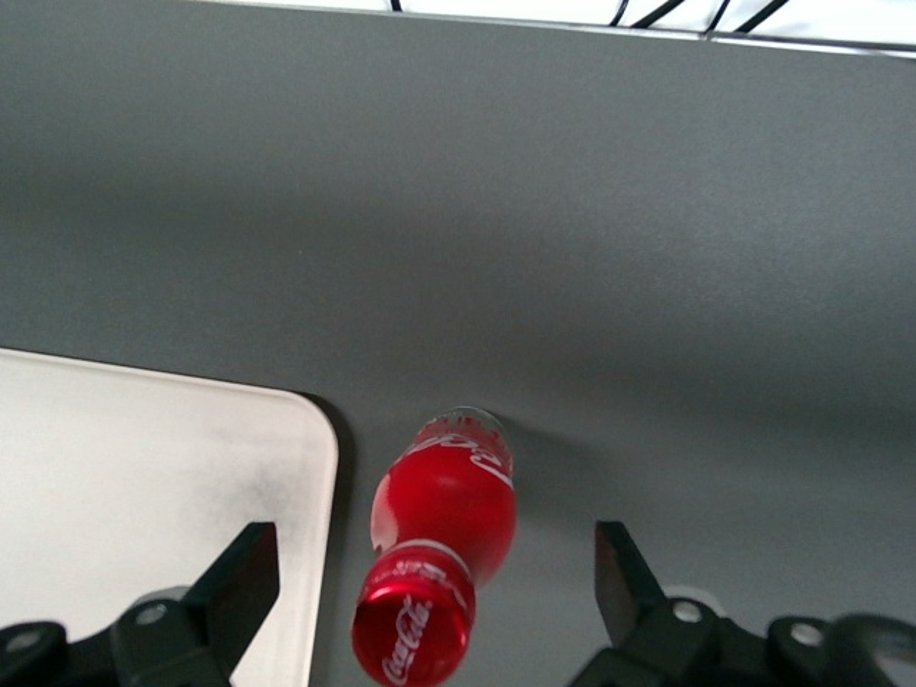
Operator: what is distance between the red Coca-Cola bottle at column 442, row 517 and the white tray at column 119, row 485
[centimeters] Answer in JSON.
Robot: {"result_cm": 24}
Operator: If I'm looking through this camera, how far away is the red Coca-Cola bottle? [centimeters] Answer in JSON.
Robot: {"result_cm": 16}
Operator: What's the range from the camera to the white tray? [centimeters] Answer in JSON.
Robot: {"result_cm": 31}
